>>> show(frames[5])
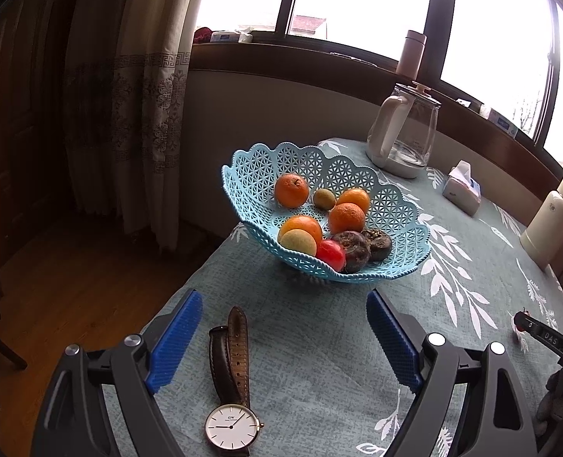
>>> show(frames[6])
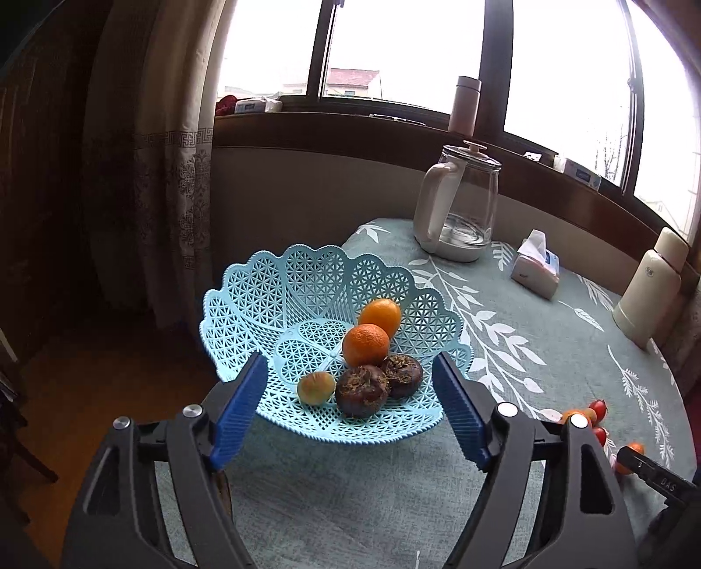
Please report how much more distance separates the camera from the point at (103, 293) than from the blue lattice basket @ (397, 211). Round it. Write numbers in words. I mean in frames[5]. fifty-seven centimetres
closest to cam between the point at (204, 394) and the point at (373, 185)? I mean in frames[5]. the point at (204, 394)
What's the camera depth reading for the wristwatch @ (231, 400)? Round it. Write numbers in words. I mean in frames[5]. eleven centimetres
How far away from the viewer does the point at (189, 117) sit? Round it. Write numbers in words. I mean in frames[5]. eighty-three centimetres
